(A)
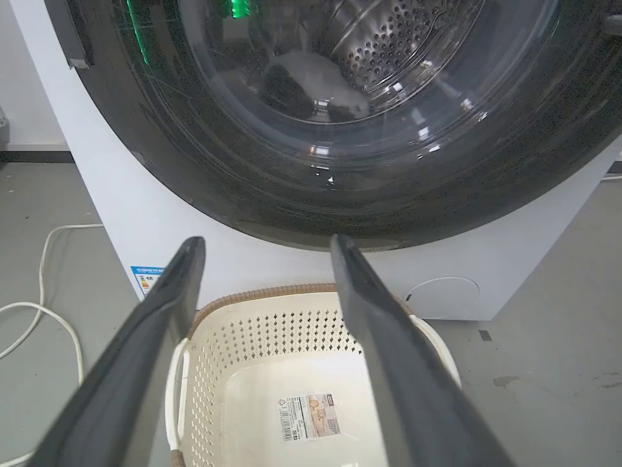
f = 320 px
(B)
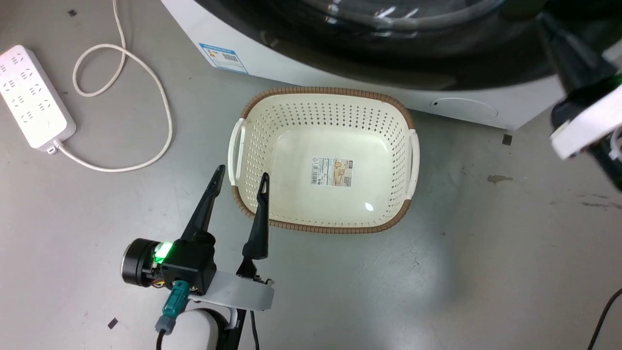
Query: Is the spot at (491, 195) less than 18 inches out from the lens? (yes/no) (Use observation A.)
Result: Yes.
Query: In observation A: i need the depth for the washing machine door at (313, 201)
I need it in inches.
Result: 13.5 inches.
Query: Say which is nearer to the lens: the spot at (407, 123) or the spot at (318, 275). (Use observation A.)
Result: The spot at (407, 123).
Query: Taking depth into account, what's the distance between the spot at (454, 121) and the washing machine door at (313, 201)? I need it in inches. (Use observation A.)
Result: 6.4 inches.
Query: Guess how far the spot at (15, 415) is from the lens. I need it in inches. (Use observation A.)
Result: 16.3 inches.
